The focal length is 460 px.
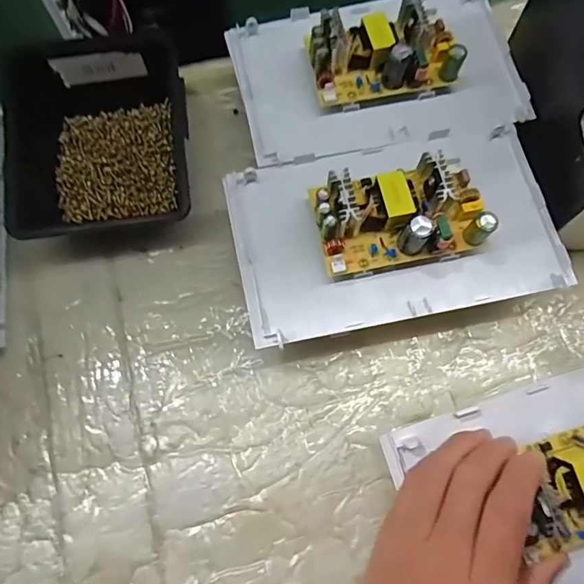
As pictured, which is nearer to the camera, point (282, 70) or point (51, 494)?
point (51, 494)

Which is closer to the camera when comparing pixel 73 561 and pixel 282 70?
pixel 73 561

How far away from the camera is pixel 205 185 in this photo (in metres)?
0.354

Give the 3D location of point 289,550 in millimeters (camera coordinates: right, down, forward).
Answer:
(-1, 153, 278)

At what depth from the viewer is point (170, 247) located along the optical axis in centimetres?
34.5

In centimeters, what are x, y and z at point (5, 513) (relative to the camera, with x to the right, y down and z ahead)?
(-17.7, 13.7, 28.9)

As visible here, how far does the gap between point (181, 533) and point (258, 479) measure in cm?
5.5

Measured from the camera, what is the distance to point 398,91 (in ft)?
1.054

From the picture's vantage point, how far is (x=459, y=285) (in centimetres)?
28.7

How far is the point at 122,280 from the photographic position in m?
0.338

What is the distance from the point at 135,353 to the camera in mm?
318

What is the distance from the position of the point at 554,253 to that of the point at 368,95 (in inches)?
6.31

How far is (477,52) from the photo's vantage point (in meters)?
0.345

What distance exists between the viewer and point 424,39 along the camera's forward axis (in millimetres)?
309

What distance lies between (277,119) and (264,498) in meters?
0.250

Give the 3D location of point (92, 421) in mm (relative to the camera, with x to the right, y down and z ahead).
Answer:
(-130, 85, 304)

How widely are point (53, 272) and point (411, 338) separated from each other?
0.264 m

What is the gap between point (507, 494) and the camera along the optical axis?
0.227 meters

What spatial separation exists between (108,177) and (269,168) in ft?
0.417

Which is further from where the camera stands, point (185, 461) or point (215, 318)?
point (215, 318)

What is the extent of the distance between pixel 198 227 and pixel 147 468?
17.0 cm
